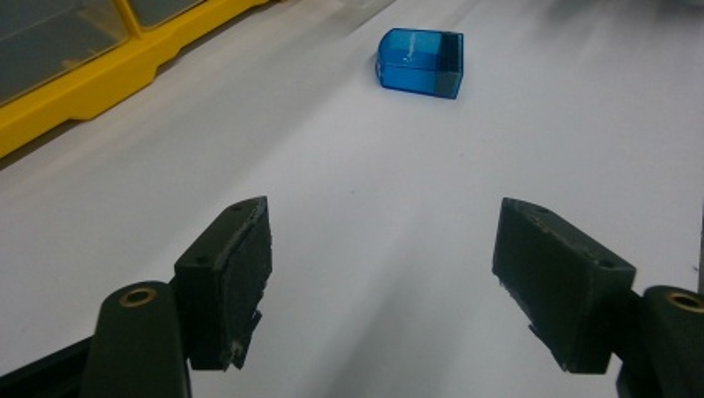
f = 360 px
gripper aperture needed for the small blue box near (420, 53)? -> about 2.2 in
